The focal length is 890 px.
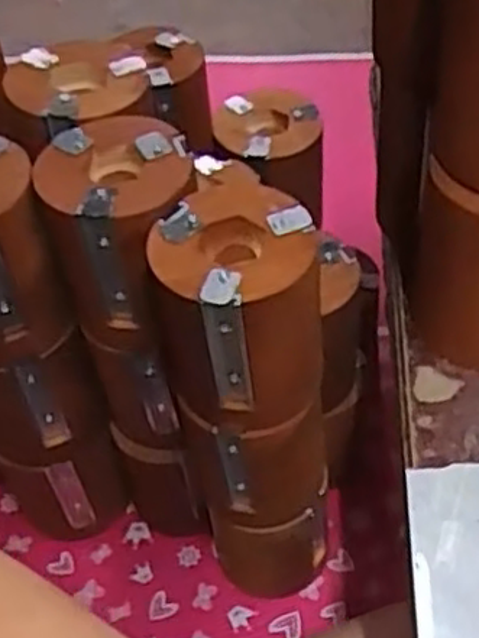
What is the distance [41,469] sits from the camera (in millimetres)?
588

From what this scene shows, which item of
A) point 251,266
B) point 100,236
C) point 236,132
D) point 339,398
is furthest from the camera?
point 236,132

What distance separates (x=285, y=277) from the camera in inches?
15.75

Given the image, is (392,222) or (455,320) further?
(392,222)

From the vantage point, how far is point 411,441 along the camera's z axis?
41.8 centimetres

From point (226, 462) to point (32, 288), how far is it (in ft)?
0.468

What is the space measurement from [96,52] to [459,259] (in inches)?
10.47

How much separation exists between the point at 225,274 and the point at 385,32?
0.514 feet

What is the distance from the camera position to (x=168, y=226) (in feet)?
1.415

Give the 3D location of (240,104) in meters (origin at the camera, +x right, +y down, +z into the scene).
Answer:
(0.002, -0.158, 0.668)

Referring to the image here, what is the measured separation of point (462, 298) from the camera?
0.421 m

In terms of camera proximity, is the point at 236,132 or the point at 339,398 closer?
the point at 339,398

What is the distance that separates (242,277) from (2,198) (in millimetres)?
137

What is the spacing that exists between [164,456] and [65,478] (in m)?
0.073

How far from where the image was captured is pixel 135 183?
45.8 cm

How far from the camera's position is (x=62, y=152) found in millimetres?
473

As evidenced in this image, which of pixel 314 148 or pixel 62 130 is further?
pixel 314 148

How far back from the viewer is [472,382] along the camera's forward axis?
17.22 inches

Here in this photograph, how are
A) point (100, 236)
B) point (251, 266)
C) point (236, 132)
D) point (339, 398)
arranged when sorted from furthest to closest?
1. point (236, 132)
2. point (339, 398)
3. point (100, 236)
4. point (251, 266)

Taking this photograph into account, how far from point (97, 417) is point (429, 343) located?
0.866ft

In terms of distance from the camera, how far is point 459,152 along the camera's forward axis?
1.256 ft

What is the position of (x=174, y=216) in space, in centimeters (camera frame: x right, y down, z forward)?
(-3.0, -4.9, 43.2)

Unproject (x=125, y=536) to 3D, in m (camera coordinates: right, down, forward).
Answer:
(-0.082, 0.157, 0.654)
